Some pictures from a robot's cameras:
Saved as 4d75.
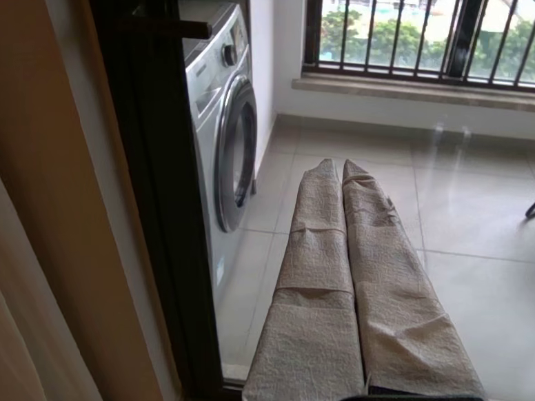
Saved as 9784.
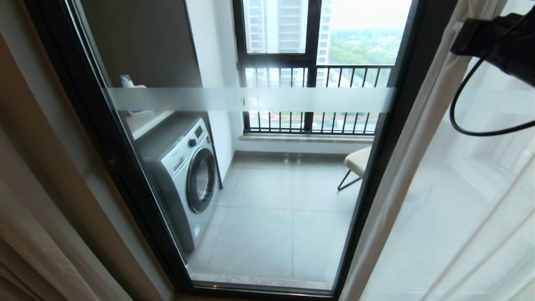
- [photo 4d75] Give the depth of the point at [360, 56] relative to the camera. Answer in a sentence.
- Its depth is about 6.6 feet.
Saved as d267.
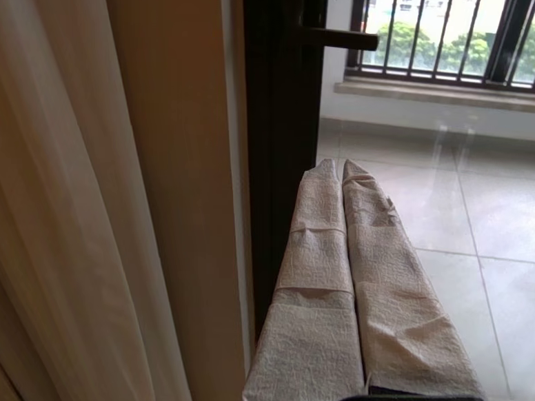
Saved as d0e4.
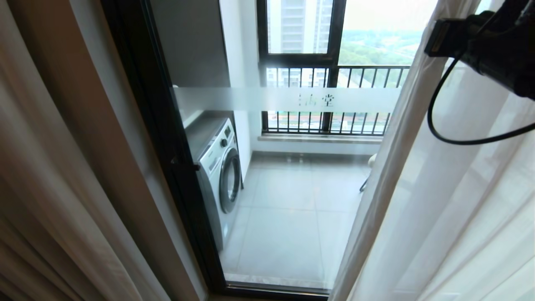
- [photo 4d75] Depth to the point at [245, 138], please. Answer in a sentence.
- It's about 4.7 feet away.
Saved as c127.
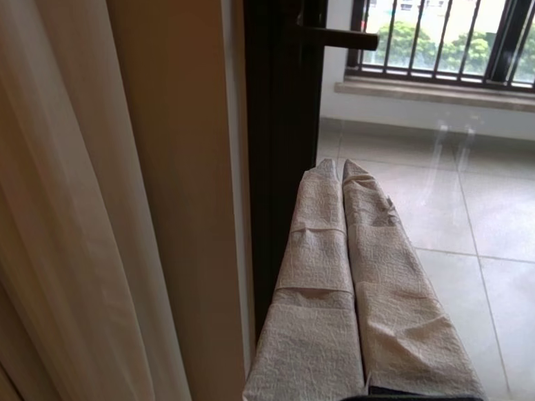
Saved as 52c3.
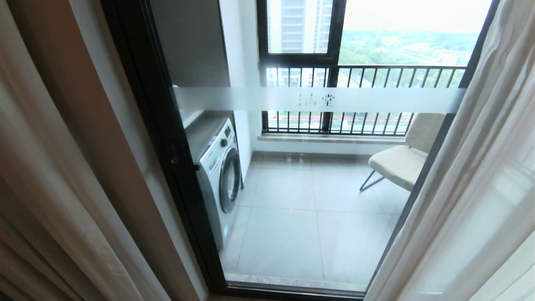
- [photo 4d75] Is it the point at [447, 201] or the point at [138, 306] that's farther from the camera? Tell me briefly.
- the point at [447, 201]
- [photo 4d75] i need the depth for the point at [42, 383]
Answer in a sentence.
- It's about 2.7 feet away.
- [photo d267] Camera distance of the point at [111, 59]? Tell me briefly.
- 1.6 feet from the camera.
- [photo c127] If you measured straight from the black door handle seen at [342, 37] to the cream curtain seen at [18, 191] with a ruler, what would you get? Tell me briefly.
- 1.3 feet or so.
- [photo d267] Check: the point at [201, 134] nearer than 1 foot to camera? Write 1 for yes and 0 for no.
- 0
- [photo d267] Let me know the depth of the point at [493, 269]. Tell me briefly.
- Around 5.0 feet.
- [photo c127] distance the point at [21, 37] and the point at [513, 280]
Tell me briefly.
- ~5.2 feet
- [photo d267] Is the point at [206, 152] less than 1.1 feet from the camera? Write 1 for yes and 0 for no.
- 0
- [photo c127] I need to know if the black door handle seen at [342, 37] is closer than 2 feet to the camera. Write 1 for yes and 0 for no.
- 1
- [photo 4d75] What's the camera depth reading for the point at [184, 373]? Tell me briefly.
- Roughly 3.7 feet.
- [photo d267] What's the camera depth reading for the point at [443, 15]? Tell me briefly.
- Roughly 6.1 feet.
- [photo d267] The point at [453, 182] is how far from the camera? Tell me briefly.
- 6.1 feet or so.
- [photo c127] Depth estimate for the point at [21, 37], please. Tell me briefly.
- Approximately 1.4 feet.
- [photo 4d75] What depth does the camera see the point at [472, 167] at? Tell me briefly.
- Somewhere near 6.2 feet.
